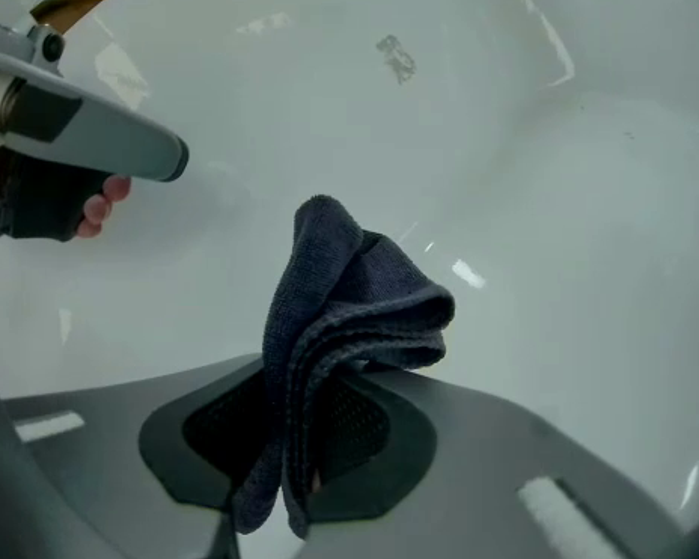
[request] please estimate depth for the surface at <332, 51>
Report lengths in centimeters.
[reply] 17.4 cm.
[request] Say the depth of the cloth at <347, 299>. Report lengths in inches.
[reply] 3.8 in.
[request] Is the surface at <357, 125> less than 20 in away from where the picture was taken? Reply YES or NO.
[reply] YES.
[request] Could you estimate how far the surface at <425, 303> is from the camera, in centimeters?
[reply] 9.6 cm.
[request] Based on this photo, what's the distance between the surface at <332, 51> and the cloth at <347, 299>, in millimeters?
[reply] 262 mm.
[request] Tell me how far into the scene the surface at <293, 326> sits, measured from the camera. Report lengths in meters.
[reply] 0.082 m.
